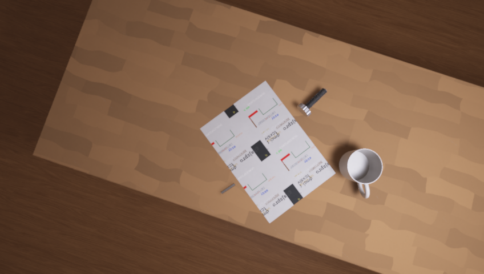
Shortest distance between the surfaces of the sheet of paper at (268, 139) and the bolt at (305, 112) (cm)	2 cm
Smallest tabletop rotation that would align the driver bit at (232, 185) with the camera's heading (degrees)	55°
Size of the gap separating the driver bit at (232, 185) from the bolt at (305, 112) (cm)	25 cm
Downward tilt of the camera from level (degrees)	86°
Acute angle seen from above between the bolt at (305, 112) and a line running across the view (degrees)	43°
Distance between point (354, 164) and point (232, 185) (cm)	31 cm
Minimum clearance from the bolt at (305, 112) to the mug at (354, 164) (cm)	13 cm
